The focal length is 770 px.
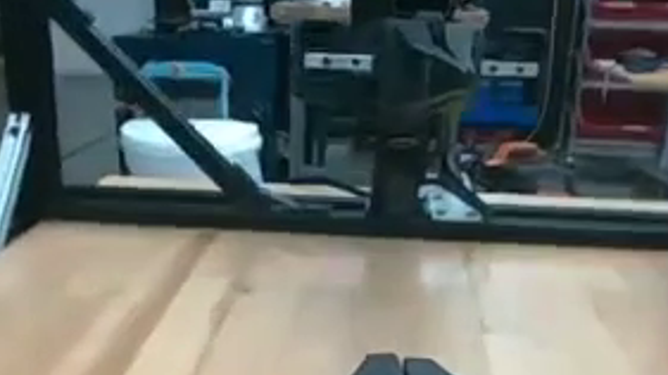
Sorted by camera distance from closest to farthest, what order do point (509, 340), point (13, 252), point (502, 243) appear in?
point (509, 340)
point (13, 252)
point (502, 243)

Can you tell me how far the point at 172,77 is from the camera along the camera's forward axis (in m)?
2.78

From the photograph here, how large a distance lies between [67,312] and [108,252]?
127 millimetres

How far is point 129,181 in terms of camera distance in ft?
2.96

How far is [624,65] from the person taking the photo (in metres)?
3.58

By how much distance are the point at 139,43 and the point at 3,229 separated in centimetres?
225.9

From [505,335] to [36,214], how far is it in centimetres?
47.8

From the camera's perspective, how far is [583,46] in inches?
160.23

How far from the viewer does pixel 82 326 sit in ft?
1.79

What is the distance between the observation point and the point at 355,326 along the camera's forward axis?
0.56 metres

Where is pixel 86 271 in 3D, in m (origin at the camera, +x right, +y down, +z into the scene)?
(-0.209, 0.072, 0.649)

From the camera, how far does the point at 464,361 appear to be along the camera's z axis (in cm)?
50.9

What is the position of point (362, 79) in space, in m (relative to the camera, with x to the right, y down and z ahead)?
(0.020, -0.073, 0.537)

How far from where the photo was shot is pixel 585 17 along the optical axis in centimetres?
409.1

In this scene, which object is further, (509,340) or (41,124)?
(41,124)

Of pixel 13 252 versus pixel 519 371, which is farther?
pixel 13 252

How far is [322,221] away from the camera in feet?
2.50

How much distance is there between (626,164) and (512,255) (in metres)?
3.32

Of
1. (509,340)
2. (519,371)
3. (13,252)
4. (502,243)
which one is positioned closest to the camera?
(519,371)

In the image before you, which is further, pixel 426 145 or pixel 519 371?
pixel 426 145

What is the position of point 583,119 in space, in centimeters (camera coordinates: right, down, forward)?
(128.2, -34.0, 398.7)

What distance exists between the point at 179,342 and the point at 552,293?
0.31m

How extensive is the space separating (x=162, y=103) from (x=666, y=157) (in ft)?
11.02
